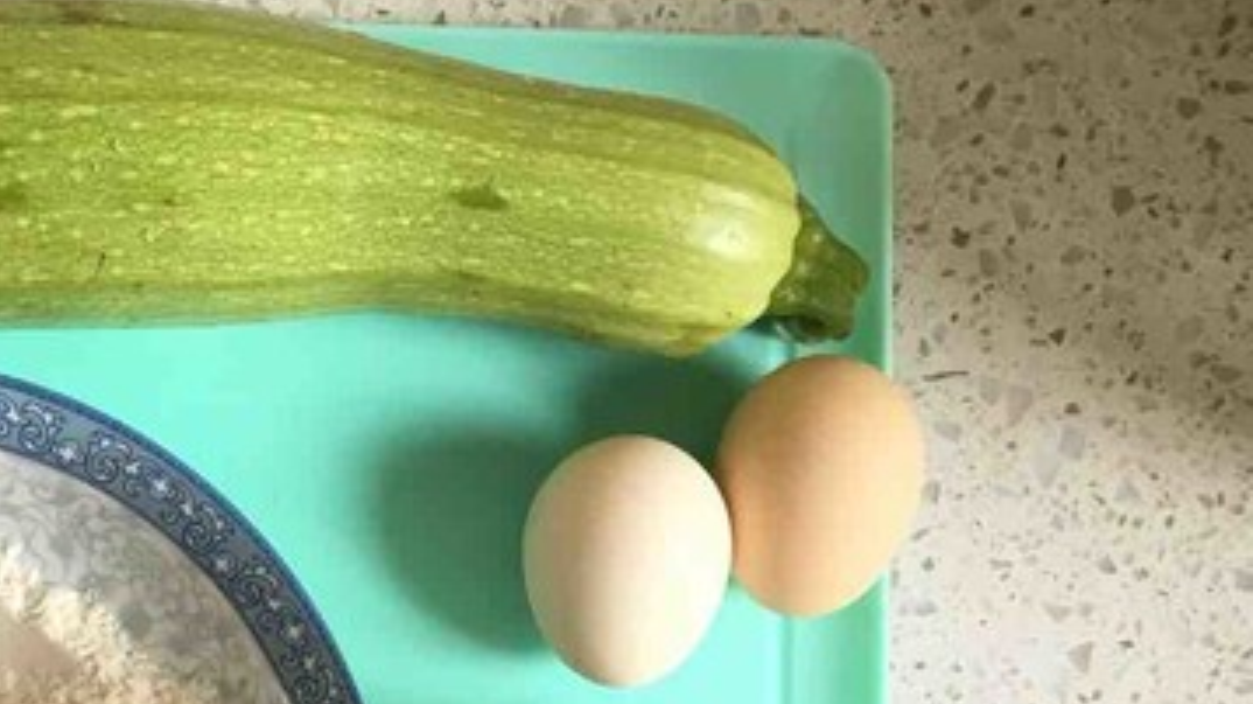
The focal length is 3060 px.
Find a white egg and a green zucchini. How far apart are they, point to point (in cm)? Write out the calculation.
White egg: pixel (628, 558), depth ≈ 64.7 cm
Green zucchini: pixel (173, 176), depth ≈ 64.1 cm
Difference in the image plane ≈ 12.5 cm
Depth difference = 64.7 − 64.1 = 0.6 cm
Total distance = √(difference in the image plane² + depth difference²) = √(12.5² + 0.6²) = 12.5 cm
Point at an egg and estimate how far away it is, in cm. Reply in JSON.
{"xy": [820, 481], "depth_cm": 65.4}
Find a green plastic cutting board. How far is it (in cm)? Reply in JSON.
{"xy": [316, 457], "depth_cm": 69.4}
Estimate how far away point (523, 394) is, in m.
0.696
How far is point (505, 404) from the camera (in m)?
0.696
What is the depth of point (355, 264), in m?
0.663
